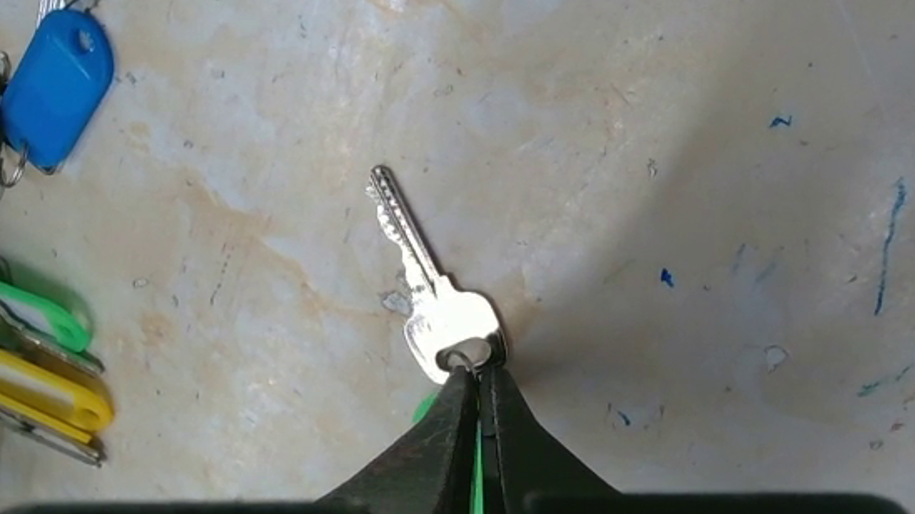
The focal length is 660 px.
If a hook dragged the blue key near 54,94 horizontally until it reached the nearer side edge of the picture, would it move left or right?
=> Left
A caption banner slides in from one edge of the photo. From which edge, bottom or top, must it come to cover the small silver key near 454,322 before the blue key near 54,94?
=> Bottom
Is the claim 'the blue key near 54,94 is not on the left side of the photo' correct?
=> No
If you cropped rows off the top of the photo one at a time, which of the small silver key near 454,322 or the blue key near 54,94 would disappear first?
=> The blue key
